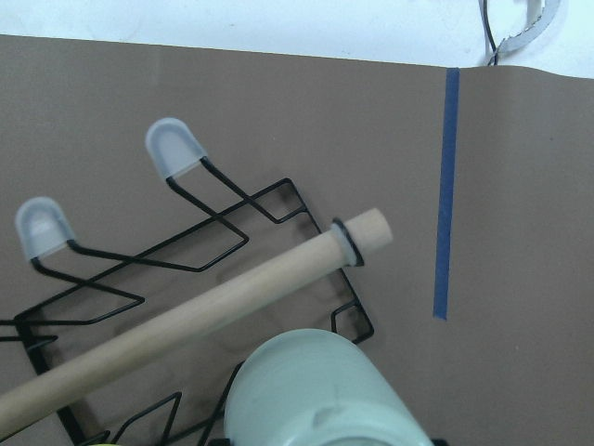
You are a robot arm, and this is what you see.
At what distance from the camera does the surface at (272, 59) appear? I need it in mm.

345

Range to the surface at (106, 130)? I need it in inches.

13.4

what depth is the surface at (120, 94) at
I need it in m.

0.343

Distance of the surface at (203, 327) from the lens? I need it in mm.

146

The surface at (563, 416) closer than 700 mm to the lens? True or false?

True.

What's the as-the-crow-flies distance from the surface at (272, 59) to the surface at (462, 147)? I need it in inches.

6.5

